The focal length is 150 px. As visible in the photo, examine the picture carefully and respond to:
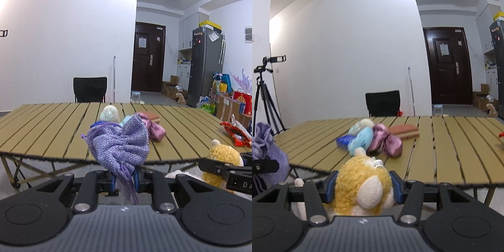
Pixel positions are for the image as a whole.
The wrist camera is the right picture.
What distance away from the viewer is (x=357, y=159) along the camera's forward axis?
4.64 inches

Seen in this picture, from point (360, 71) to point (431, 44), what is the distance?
2715 millimetres

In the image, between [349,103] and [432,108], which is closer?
[432,108]

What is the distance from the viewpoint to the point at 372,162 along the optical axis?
0.377ft

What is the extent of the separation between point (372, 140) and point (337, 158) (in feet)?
0.360

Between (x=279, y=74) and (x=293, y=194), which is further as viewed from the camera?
(x=279, y=74)

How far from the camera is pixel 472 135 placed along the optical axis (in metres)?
0.452

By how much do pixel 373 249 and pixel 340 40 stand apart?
2378mm

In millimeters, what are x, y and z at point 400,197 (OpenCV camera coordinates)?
(15, 45, 90)

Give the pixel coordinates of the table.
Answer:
(456,154)

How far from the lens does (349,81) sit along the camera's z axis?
2.104 metres

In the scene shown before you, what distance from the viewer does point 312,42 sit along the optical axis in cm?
209.2

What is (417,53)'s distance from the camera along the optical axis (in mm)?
1724

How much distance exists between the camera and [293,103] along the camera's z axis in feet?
8.410

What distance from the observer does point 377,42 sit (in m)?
1.832

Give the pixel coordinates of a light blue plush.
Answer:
(361,140)

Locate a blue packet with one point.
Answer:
(346, 141)

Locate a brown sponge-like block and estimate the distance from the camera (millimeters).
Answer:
[405, 130], 477 millimeters

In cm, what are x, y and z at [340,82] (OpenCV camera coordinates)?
(-54.2, -64.9, 215.4)

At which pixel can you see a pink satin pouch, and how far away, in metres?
(385, 142), 0.384 metres

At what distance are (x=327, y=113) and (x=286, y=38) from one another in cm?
176.2

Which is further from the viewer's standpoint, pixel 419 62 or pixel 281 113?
pixel 281 113
